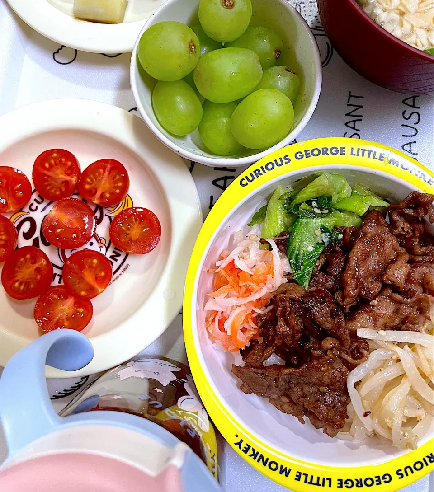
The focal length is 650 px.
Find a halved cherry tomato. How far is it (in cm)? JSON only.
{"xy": [62, 310], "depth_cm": 33.4}
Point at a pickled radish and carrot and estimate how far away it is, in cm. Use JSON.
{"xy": [243, 290], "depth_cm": 30.5}
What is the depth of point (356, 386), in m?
0.29
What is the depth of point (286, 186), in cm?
30.7
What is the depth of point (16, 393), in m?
0.24
